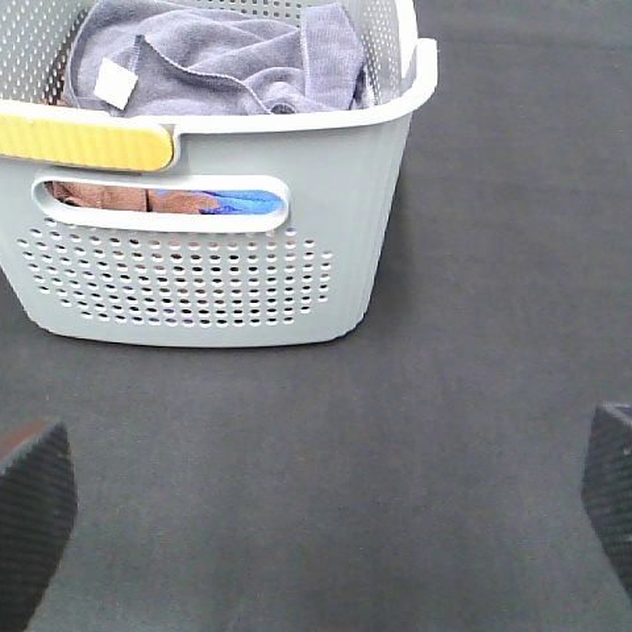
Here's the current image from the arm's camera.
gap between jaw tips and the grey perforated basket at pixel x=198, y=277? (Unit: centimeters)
25.0
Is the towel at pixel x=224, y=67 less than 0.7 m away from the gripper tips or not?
Yes
